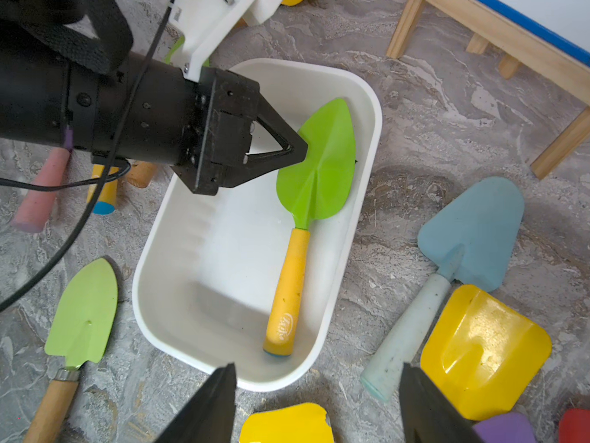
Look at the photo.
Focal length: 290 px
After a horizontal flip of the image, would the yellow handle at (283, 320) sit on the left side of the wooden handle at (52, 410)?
yes
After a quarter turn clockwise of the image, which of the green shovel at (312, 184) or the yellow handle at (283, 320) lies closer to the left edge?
the yellow handle
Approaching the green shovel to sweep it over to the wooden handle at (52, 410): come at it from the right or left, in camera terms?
right
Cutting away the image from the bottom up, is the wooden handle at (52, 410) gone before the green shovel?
yes
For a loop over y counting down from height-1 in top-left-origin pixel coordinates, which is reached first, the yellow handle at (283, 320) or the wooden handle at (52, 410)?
the wooden handle
